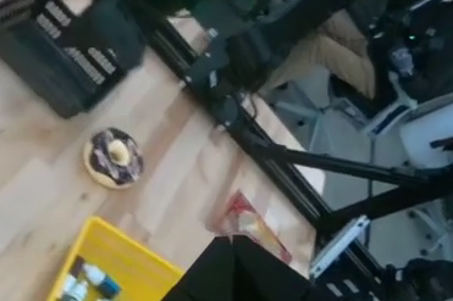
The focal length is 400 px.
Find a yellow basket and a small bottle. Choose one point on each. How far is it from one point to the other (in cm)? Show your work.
Yellow basket: at (142, 272), depth ≈ 48.2 cm
Small bottle: at (99, 278), depth ≈ 44.1 cm
Gap across the image ≈ 4.2 cm
Depth gap = 48.2 - 44.1 = 4.1 cm
Straight-line distance = sqrt(gap across the image^2 + depth gap^2) = sqrt(4.2^2 + 4.1^2) = 5.9 cm
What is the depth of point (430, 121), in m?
4.346
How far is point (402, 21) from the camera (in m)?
2.197
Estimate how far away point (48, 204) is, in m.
0.451
